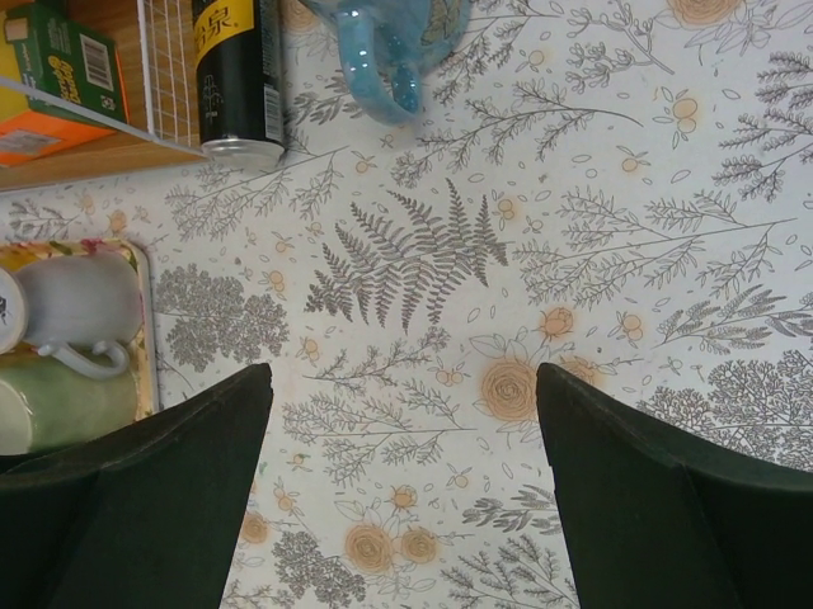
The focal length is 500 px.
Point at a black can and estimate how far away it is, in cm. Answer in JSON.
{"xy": [238, 41], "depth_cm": 32.0}
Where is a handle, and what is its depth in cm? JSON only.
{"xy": [399, 108], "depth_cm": 27.5}
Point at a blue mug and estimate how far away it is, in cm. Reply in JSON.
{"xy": [396, 38], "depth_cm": 27.5}
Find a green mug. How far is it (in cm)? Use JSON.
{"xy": [55, 409], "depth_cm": 36.9}
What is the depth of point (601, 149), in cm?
30.6
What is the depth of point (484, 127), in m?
0.327
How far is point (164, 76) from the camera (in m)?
0.385
